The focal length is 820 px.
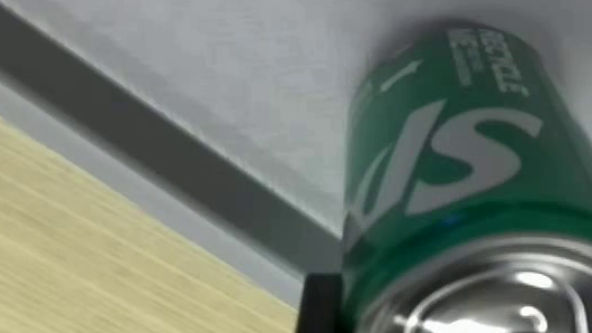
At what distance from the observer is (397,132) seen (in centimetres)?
16.7

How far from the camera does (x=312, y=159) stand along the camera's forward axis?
9.16 inches

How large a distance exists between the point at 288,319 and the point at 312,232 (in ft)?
0.12

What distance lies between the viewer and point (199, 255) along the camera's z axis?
9.97 inches

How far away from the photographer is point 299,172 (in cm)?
23.5

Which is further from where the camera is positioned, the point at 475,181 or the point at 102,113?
the point at 102,113

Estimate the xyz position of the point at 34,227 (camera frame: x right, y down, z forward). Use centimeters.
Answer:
(-8.1, 1.9, 25.7)

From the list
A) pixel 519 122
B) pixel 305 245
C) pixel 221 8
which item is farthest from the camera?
pixel 305 245

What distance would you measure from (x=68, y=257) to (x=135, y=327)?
0.03 meters

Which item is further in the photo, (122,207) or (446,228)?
(122,207)

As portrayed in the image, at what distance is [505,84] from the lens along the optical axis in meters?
0.17

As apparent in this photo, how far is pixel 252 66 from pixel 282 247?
52mm

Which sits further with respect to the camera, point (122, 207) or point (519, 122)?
point (122, 207)

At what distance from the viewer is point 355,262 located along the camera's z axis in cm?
14.6

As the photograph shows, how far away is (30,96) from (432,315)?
0.441ft

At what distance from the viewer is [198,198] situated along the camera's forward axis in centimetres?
22.8

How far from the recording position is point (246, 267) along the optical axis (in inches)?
9.26

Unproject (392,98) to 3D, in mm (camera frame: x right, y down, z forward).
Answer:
(22, -15, 182)

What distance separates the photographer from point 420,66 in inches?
7.43

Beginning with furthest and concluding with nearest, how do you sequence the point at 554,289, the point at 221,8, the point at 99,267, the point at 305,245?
1. the point at 99,267
2. the point at 305,245
3. the point at 221,8
4. the point at 554,289

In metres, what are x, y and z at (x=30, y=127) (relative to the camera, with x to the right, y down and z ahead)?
(-0.071, -0.010, 0.225)
